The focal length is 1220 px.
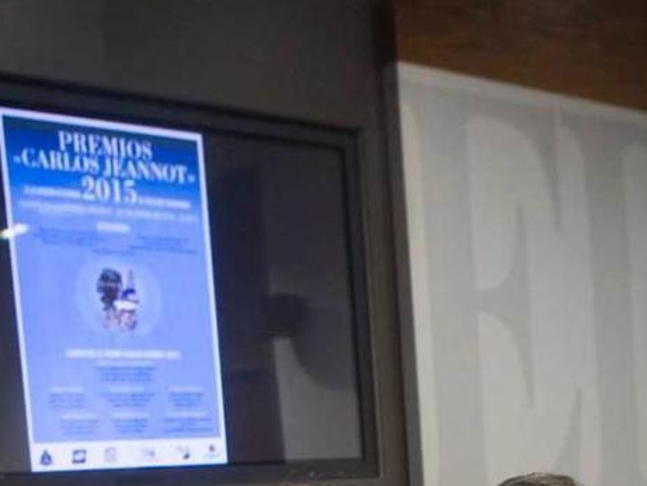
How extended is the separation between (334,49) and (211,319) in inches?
34.6

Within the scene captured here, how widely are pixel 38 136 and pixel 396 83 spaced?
3.69 ft

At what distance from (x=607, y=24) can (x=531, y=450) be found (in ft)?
4.81

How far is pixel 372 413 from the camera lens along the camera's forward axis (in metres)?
3.50

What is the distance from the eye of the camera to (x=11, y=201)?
2.88 metres

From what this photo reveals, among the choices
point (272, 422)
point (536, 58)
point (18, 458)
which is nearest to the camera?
point (18, 458)

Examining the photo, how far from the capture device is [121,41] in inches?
121

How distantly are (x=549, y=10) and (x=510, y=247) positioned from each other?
808 mm

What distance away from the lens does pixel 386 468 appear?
11.5 feet

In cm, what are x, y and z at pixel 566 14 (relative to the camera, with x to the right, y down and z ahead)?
(80, -75, 404)

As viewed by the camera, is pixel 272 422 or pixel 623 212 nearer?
pixel 272 422

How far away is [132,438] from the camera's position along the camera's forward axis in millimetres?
3003

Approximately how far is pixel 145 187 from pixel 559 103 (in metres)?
1.54

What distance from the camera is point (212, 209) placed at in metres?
3.26

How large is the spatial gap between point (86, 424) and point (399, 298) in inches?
41.5

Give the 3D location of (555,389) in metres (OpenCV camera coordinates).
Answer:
(0.73, 0.46, 3.85)

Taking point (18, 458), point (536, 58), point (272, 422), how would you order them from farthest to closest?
point (536, 58), point (272, 422), point (18, 458)

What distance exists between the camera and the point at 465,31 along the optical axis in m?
3.77

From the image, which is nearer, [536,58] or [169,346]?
[169,346]

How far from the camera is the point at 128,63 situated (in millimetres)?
3086

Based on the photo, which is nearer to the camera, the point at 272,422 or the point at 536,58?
the point at 272,422

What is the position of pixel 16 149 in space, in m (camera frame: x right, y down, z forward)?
(-0.73, -0.22, 2.90)

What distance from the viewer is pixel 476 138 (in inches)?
148
